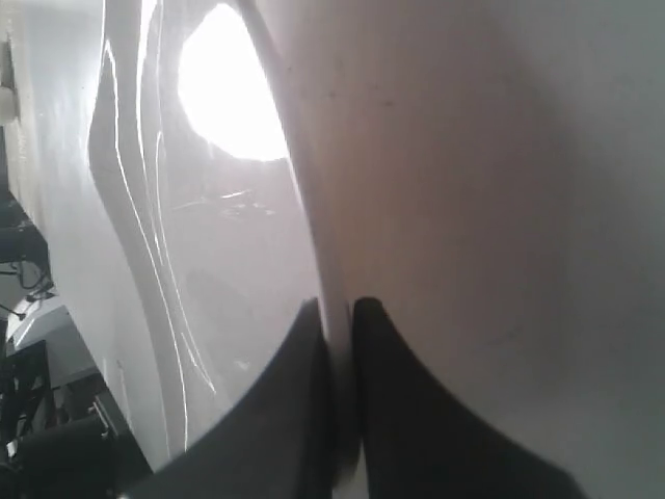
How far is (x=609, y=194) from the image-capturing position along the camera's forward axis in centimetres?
12.9

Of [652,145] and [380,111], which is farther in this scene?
[380,111]

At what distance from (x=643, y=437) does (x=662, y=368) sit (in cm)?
1.8

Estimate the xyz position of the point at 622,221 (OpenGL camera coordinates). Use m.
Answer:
(0.071, 0.002, -0.126)

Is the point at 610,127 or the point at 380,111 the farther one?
the point at 380,111

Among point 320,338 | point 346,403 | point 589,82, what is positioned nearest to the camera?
point 346,403

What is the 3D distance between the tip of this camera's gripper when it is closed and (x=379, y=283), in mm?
84

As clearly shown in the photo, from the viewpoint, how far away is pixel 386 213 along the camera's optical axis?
7.75 inches

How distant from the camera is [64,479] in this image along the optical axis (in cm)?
56.4

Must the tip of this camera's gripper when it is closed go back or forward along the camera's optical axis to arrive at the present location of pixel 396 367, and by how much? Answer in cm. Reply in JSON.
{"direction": "back", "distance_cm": 3.3}

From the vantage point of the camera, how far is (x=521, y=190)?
0.149 meters

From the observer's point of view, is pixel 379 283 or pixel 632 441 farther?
pixel 379 283

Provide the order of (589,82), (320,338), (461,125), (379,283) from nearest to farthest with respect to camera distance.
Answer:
1. (320,338)
2. (589,82)
3. (461,125)
4. (379,283)

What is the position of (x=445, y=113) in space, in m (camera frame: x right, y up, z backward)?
(0.038, 0.039, -0.171)

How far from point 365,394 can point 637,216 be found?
8.3 cm

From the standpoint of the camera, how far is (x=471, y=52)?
16.1cm

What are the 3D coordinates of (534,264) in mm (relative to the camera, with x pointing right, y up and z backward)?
(58, -10, -146)

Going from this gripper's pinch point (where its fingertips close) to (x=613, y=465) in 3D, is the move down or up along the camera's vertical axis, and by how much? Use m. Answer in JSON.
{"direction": "down", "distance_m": 0.027}

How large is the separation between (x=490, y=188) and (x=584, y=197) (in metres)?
0.029

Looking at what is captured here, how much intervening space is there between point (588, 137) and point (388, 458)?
10.3 cm

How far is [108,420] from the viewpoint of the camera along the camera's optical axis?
2.001 feet

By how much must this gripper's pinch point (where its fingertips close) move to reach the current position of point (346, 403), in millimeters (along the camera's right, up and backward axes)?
(3, 4, 37)

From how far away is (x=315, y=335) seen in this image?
10.8 centimetres

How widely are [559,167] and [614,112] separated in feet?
0.062

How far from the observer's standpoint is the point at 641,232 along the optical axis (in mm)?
123

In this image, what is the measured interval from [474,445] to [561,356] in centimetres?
8.7

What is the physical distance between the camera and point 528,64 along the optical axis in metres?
0.145
